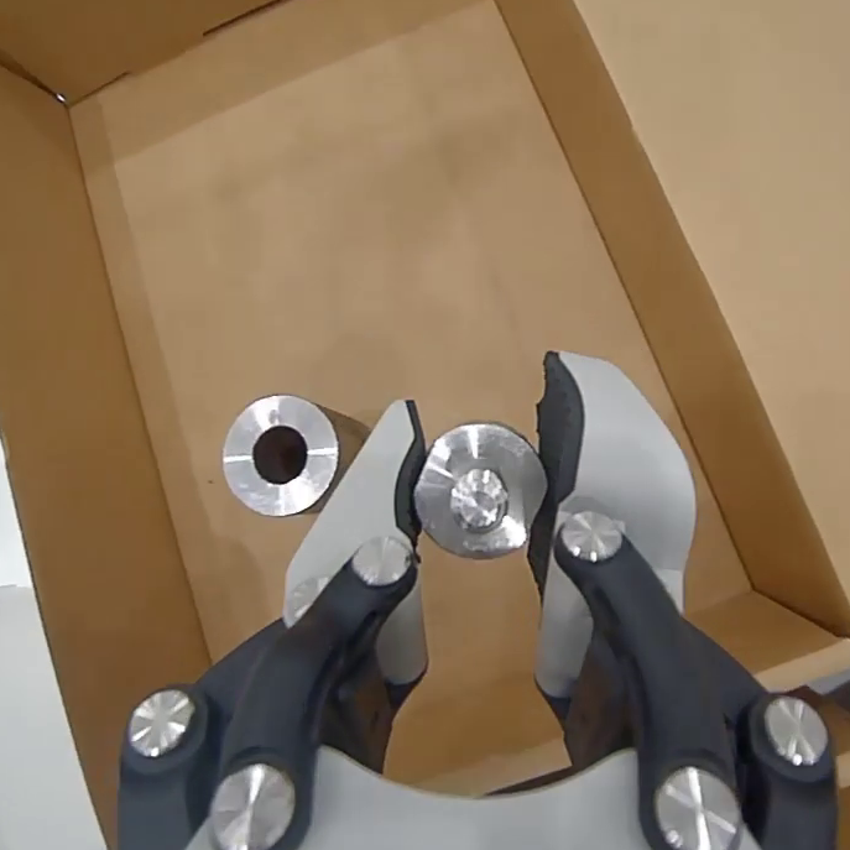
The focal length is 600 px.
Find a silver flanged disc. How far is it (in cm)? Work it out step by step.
Location: (480, 485)
Endpoints: (456, 554), (503, 426)
Size in pixels = √((503 − 456)² + (554 − 426)²) = 136 px
Actual size ≈ 2.5 cm
Distance from the camera = focal length × actual size / size in pixels = 600 × 2.5 / 136 = 11.0 cm
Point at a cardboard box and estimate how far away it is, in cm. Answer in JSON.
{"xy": [431, 87], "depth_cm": 24.7}
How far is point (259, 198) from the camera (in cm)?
25.0
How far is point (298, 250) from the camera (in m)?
0.244
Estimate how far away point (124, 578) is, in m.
0.204
